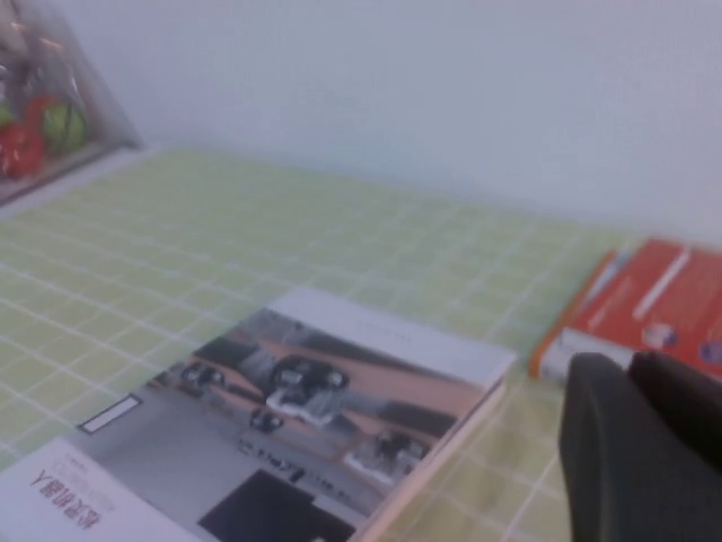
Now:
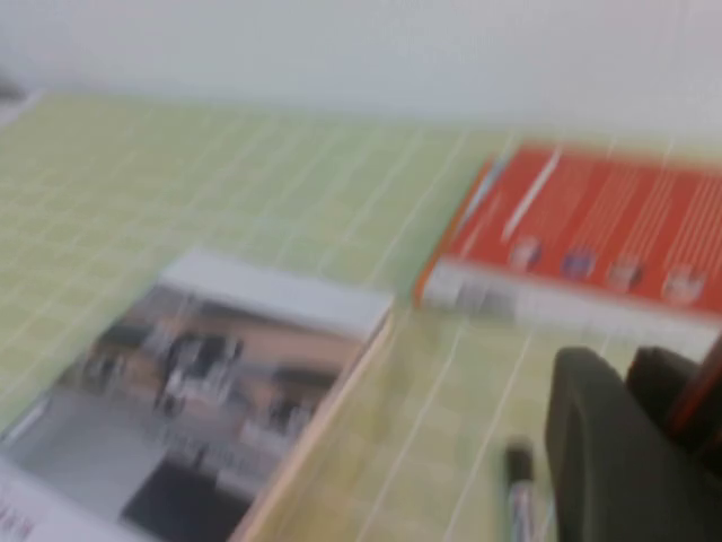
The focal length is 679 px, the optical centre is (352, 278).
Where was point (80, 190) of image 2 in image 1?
[190, 227]
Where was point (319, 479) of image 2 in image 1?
[420, 528]
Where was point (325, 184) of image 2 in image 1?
[435, 253]
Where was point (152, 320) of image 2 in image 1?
[258, 339]
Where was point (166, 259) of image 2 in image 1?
[269, 296]
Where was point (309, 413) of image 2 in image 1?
[422, 450]
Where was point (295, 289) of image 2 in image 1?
[406, 335]
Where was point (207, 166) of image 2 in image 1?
[316, 223]
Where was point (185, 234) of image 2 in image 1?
[290, 277]
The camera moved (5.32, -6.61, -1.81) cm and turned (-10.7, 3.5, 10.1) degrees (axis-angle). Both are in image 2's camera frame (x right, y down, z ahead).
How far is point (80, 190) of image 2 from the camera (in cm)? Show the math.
In image 1: (190, 227)
Lens distortion: small
Corrected for the turn = (190, 227) rotated by (10.7, -3.5, -10.1) degrees = (122, 130)
Parallax in y = 130 - 190 = -60 px
Pixels from centre = 130 - 278 = -148 px
Depth = (focal length * move down - pixels from centre * move ahead) / parallax = (679 * (-6.61) - (-148) * (-1.81)) / (-60) = (-4488.19 - 267.88) / (-60) = -4756.07 / (-60) = 79.3 cm
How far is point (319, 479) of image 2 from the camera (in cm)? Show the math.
In image 1: (420, 528)
Lens distortion: small
Corrected for the turn = (420, 528) rotated by (10.7, -3.5, -10.1) degrees = (406, 380)
Parallax in y = 380 - 479 = -99 px
Pixels from centre = 380 - 278 = 102 px
Depth = (focal length * move down - pixels from centre * move ahead) / parallax = (679 * (-6.61) - 102 * (-1.81)) / (-99) = (-4488.19 - (-184.62)) / (-99) = -4303.57 / (-99) = 43.5 cm
